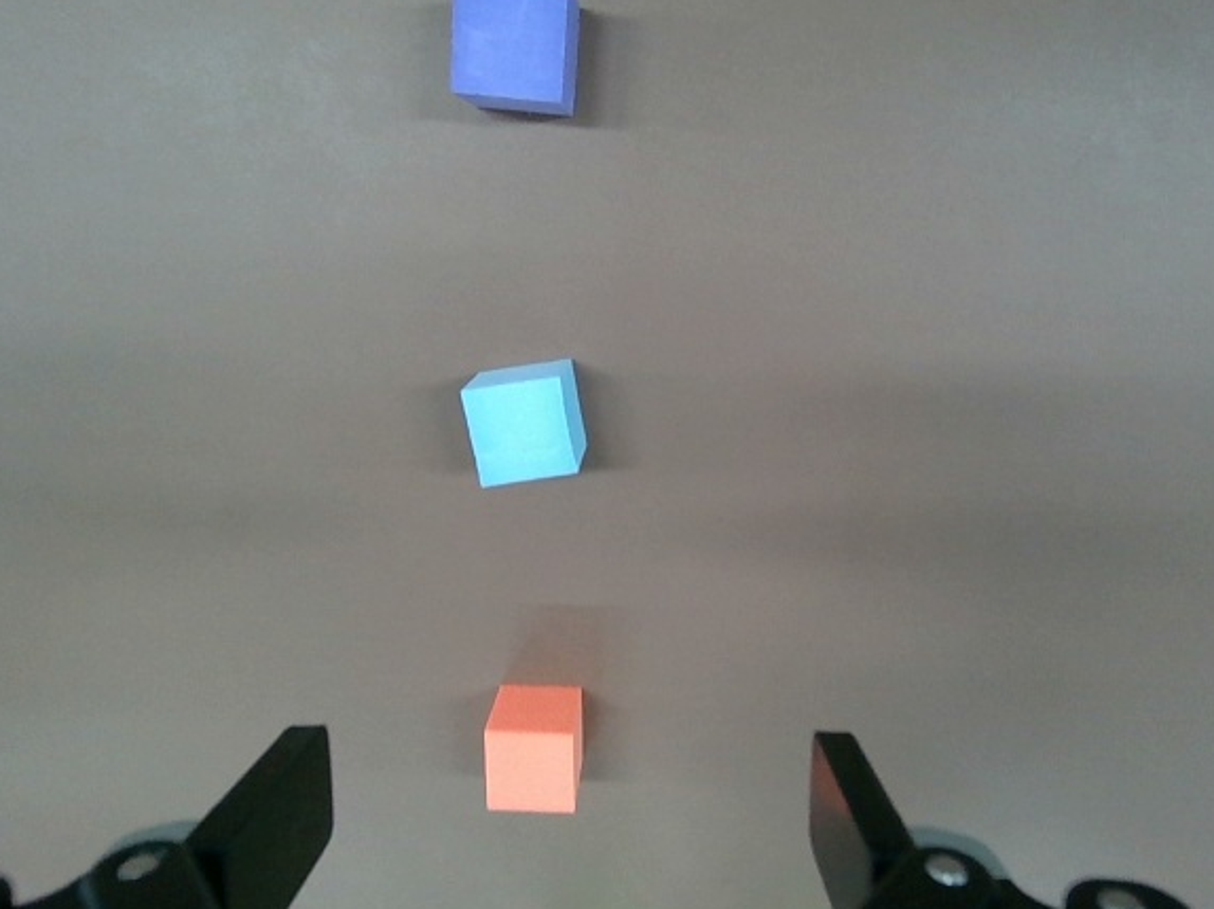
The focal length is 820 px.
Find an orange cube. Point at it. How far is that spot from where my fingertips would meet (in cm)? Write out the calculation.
Where the fingertips would meet: at (579, 749), depth ≈ 16.4 cm
Orange cube: at (534, 749), depth ≈ 54.8 cm
Ahead = object depth - fingertip depth = 54.8 - 16.4 = 38.4 cm
Right of the fingertips ≈ -5.6 cm
Down from the fingertips ≈ 14.0 cm
Straight-line distance = √(ahead² + right² + down²) = √(38.4² + (-5.6)² + 14.0²) = 41.3 cm
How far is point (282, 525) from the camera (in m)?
0.571
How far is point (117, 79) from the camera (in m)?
0.492
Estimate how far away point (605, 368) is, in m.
0.536
